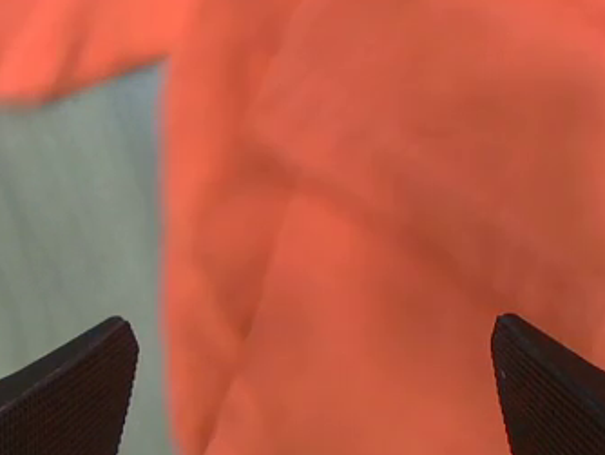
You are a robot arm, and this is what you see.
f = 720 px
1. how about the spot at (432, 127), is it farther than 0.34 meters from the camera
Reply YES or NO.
NO
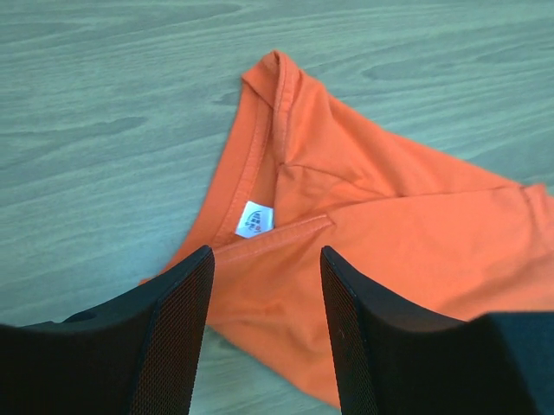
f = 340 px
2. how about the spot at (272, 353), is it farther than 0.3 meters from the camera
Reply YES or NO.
NO
